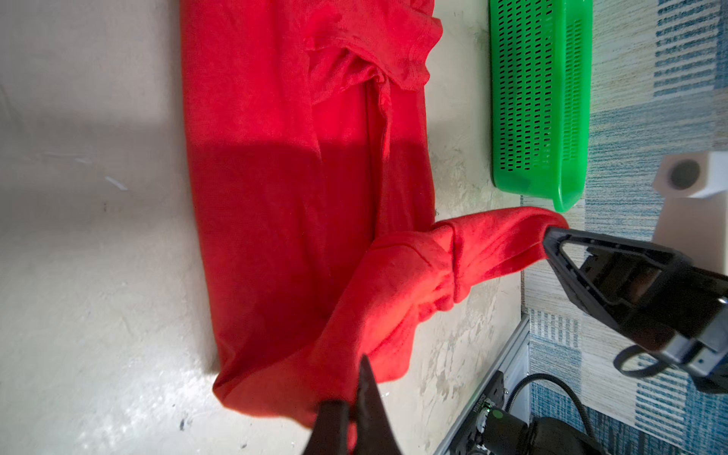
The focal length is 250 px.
Checking: how far is point <151, 261> from point <181, 384> in mm? Tell me briefly.

My estimate is 70 mm.

Checking: how far is point <94, 60> from point <628, 21> in mm? Tell me briefly.

My estimate is 710 mm.

Checking: how far is point <409, 309> from point <264, 38> in mm? Tell me briefly.

My estimate is 172 mm.

Give me the range from the camera to point <264, 38>. In mm, please. Tell me briefly.

Looks like 155 mm.

Guess how far point <628, 21> is from the lens. In mm, please. Tell me briefly.

Its depth is about 430 mm.

Can you tell how far point <504, 181> is from the camera in mm? Tell me briefly.

418 mm, roughly.

Depth reading at point <409, 309> in mm? Tell me briefly.

137 mm or so.

Find out if point <151, 261> is farther than 60 mm from the camera
Yes or no?

Yes.

